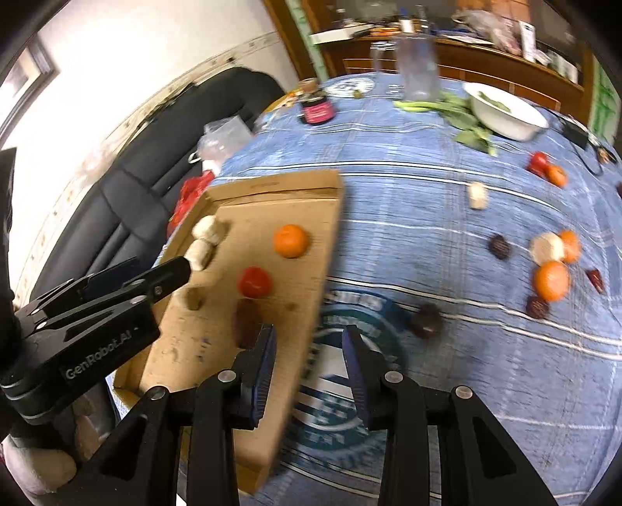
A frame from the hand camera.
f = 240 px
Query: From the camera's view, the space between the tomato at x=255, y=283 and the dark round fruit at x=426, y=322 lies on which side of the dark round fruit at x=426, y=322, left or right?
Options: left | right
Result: left
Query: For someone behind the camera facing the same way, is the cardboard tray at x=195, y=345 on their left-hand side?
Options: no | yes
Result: yes
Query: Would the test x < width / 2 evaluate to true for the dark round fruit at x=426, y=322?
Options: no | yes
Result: no
